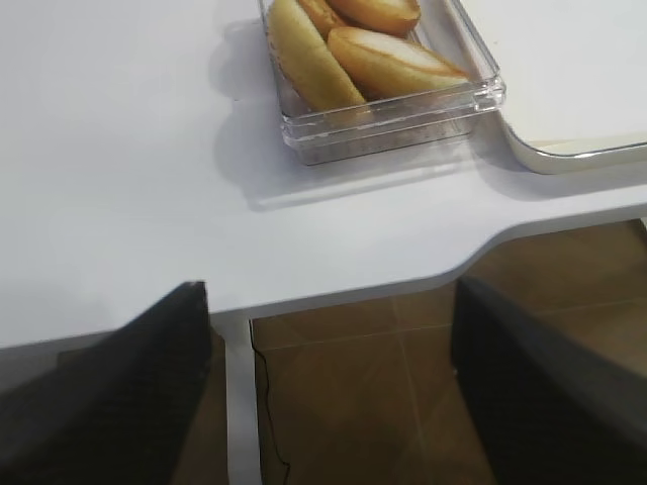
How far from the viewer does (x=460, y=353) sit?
11.5 centimetres

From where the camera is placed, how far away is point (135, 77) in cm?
40.4

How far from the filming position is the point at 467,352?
0.110 metres

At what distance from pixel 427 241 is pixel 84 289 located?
8.19 inches

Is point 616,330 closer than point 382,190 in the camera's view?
No

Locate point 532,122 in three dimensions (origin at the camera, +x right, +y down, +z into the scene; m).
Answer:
(0.141, -0.066, 0.340)

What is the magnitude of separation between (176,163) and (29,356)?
14.9cm

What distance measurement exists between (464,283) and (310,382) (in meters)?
1.022

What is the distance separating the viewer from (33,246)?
0.320 m

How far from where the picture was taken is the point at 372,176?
1.077ft

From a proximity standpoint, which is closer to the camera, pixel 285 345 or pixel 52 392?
pixel 52 392

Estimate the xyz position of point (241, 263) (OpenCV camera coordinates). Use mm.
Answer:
(-51, 26, 301)

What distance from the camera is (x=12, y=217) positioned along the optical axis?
334 mm

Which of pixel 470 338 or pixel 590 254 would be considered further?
pixel 590 254

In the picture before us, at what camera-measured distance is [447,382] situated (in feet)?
3.453

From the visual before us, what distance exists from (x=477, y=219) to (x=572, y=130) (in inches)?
3.86

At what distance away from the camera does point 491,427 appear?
0.099 metres

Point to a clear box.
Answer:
(394, 120)
